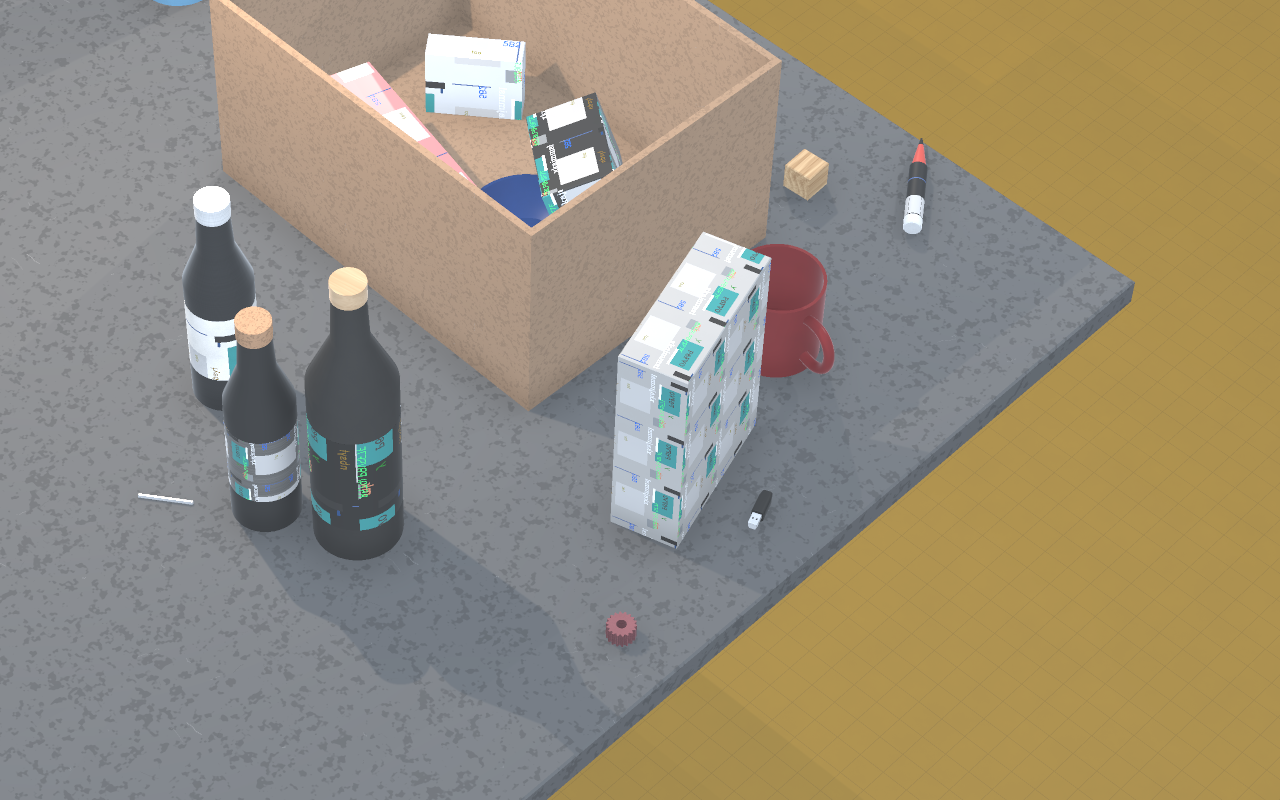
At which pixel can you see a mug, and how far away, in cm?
[795,313], 291.6 cm

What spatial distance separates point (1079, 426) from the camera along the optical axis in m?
3.766

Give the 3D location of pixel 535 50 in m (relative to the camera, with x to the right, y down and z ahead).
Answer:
(-0.098, -0.327, 3.185)

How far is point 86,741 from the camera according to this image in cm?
270.1

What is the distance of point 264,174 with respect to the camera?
3.060m

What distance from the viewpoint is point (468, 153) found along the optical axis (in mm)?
3138

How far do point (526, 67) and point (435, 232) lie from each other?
0.373 meters

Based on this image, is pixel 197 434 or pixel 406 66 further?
pixel 406 66

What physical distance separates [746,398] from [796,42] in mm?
1350

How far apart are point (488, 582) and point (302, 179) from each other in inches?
17.03

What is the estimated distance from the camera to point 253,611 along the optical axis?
2.791m

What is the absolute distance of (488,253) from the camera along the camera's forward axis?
9.323 ft

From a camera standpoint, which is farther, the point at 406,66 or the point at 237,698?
the point at 406,66

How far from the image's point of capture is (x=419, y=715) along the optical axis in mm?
2729

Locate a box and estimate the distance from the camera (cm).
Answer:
[688,389], 269.5 cm

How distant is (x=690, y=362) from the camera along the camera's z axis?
270.3 centimetres

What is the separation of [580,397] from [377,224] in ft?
0.760

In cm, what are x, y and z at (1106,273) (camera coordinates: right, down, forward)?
(42.1, -11.4, 307.2)

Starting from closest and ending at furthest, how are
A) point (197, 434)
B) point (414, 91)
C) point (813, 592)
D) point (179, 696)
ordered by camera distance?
1. point (179, 696)
2. point (197, 434)
3. point (414, 91)
4. point (813, 592)
